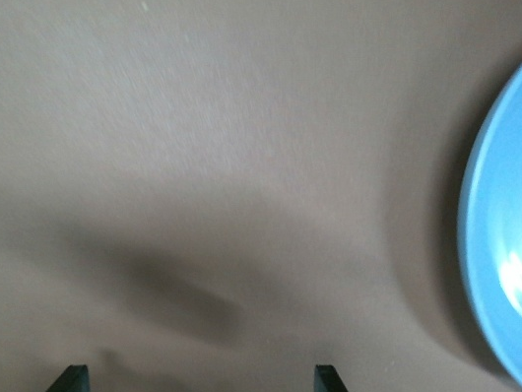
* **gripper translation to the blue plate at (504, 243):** right 138 mm, up 54 mm and forward 15 mm
